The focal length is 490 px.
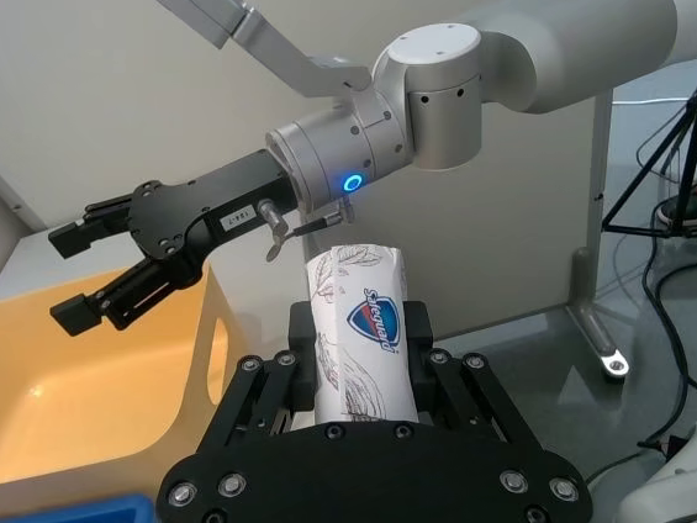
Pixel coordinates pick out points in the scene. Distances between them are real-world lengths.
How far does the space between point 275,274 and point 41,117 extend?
474 millimetres

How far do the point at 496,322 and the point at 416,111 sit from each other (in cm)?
115.0

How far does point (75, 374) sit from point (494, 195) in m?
0.836

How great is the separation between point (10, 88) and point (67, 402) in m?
0.489

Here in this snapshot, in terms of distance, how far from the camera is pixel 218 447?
0.397 ft

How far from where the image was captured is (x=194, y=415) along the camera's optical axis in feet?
1.121

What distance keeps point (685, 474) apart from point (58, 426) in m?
0.725

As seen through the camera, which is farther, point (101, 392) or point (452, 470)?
point (101, 392)

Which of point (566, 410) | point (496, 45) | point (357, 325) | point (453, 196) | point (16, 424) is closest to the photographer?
point (357, 325)

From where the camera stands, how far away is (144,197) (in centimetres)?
29.7

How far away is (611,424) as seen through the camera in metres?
1.150

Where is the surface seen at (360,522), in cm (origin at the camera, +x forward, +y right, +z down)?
(9.4, 0.2, 5.1)

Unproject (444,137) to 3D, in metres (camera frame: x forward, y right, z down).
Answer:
(0.310, 0.061, -0.079)

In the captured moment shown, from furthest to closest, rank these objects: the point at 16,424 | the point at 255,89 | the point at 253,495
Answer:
the point at 255,89
the point at 16,424
the point at 253,495

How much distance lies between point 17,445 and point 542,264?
1.117 metres

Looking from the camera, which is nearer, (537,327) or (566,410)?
(566,410)

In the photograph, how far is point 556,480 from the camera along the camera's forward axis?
0.339ft

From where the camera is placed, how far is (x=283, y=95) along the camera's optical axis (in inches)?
30.88

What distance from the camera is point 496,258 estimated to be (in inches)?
46.07

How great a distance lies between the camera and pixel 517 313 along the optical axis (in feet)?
4.408

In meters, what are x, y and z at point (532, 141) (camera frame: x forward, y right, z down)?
(0.964, 0.363, -0.237)

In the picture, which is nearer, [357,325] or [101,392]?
[357,325]

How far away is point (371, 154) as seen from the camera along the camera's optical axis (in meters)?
0.286
